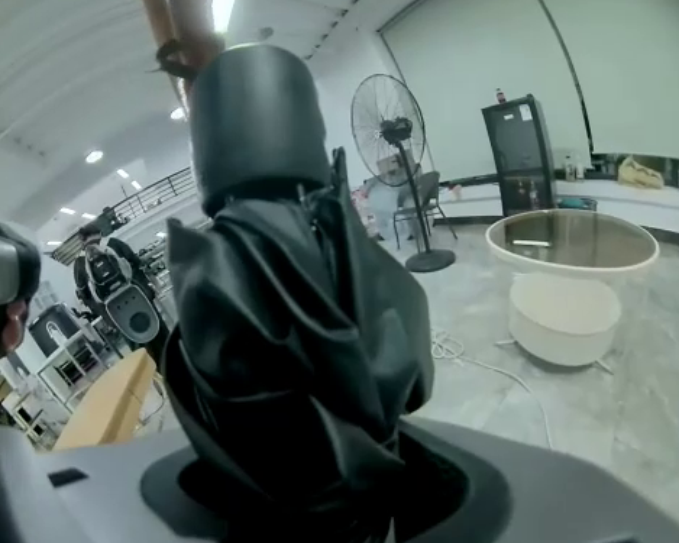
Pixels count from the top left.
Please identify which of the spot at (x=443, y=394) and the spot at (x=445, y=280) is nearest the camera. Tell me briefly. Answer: the spot at (x=443, y=394)
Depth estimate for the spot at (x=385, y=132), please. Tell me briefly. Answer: Looks like 4.8 ft.
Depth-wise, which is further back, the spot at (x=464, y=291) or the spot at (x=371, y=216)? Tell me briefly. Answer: The spot at (x=371, y=216), I'd say.
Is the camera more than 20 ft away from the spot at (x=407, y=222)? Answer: no
